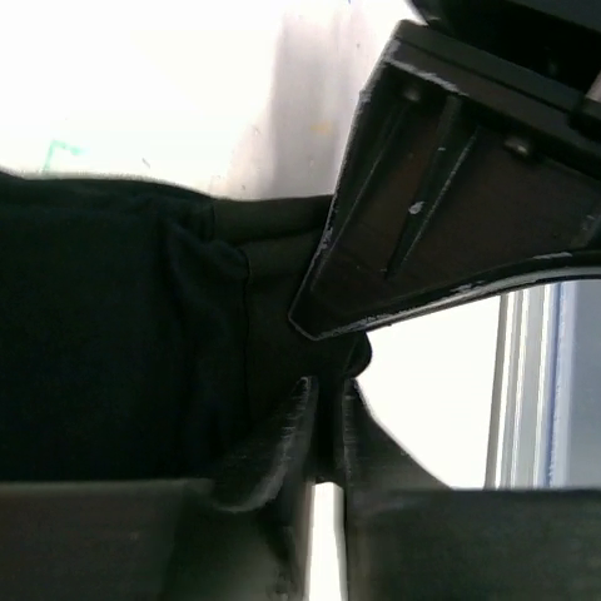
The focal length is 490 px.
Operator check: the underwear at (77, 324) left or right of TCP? left
